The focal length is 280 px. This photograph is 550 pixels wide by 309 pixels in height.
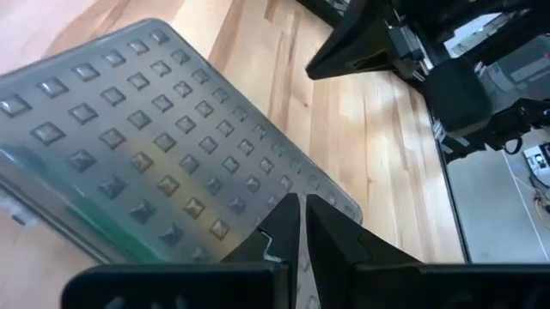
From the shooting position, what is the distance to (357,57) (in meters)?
0.21

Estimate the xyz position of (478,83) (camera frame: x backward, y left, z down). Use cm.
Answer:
(-15.0, -10.9, -4.0)

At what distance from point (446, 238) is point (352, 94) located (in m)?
0.24

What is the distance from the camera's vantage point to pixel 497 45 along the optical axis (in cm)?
46.0

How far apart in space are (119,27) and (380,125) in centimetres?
34.1

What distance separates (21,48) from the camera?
0.18 metres

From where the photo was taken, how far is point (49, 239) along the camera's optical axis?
15.2cm

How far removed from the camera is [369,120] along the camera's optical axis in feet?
1.31

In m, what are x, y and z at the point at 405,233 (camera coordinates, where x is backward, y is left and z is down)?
(-0.332, -0.154, 0.091)

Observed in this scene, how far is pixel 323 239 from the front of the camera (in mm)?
77

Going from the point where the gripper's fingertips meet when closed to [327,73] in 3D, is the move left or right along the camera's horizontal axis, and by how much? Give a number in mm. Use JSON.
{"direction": "right", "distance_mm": 31}

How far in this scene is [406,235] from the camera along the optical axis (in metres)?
0.33

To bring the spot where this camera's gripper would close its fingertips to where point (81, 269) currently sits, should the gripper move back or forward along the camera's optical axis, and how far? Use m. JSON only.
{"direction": "forward", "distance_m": 0.045}

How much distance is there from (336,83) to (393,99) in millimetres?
139

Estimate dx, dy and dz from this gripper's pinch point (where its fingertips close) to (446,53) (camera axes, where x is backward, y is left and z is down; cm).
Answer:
(-6.2, -9.5, -8.4)

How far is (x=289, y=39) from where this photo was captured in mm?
373

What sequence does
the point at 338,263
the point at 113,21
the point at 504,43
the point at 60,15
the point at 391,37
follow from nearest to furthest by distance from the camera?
the point at 338,263 < the point at 391,37 < the point at 60,15 < the point at 113,21 < the point at 504,43

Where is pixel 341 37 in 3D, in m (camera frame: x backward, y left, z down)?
(-0.212, -0.049, -0.092)

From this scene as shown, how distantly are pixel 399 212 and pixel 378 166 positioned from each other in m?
0.06

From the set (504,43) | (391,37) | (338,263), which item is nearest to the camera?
(338,263)

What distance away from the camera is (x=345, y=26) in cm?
20.9

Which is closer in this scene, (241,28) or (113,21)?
(113,21)

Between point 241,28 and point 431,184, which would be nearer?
point 241,28

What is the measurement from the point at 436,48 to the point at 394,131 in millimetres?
265

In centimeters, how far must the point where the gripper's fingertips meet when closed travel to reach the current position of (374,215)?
23.4

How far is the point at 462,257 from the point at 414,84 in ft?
1.10
